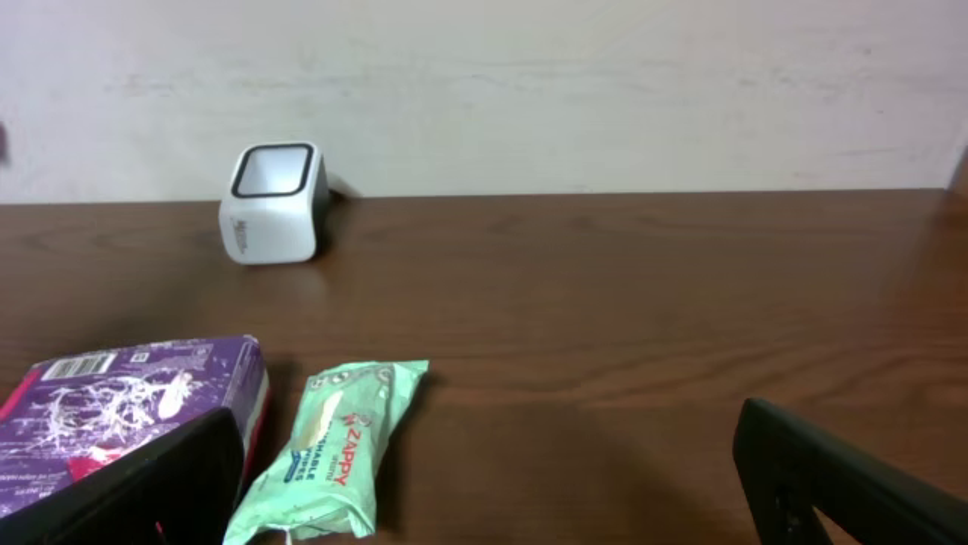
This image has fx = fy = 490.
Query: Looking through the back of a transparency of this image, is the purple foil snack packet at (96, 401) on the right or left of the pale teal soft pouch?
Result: right
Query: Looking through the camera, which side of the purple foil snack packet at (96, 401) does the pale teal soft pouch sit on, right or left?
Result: right
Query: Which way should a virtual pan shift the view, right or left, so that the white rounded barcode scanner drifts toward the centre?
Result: left
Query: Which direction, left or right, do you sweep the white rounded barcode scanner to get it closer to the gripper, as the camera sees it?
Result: right
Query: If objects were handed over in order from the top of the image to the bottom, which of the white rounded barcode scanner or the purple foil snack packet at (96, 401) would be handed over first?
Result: the white rounded barcode scanner
